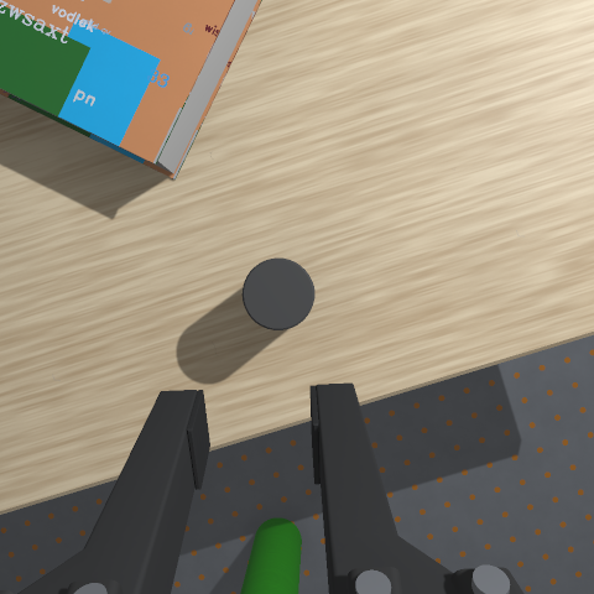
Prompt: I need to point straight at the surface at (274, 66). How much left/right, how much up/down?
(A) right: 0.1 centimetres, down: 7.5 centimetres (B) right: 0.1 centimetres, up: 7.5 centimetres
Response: B

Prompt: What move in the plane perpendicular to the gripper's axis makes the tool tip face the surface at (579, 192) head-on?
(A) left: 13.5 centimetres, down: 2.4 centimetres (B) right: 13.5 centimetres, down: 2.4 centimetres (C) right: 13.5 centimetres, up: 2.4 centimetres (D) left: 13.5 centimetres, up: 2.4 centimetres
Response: C

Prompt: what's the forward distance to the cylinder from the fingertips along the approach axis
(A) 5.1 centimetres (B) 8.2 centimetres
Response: B

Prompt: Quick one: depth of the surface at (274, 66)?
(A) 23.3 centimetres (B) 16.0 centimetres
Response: A

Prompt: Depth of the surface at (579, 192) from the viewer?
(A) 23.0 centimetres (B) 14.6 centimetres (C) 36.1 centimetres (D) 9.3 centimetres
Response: A

